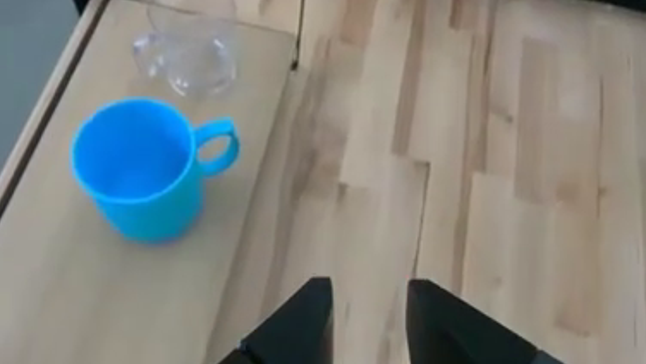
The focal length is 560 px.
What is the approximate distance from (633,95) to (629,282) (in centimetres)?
24.2

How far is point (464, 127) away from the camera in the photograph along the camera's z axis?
2.031ft

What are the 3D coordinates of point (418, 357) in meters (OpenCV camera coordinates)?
(0.016, 0.030, 0.093)

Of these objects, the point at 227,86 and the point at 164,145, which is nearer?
the point at 164,145

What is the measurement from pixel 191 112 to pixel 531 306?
381mm

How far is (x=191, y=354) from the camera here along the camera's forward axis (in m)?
0.437

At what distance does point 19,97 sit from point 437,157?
1.427m

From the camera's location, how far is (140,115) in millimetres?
438

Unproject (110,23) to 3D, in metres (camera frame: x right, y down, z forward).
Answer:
(-0.228, -0.170, 0.601)

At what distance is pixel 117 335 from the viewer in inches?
17.33

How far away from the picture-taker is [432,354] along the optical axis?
0.279 ft

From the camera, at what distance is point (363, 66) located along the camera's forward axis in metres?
0.647

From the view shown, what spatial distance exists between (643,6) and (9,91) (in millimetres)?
1588

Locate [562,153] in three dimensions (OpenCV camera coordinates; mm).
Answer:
(265, -31, 616)

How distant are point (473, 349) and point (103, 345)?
42.5 cm

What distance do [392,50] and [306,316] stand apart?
0.610m

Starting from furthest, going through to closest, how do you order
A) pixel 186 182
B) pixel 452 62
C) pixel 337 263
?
1. pixel 452 62
2. pixel 337 263
3. pixel 186 182

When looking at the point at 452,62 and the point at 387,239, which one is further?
the point at 452,62

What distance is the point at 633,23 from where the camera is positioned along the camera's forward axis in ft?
2.371

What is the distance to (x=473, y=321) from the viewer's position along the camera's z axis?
0.083m

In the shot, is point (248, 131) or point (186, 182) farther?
point (248, 131)

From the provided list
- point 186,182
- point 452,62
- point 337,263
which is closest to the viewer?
point 186,182

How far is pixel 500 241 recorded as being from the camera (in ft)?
1.832
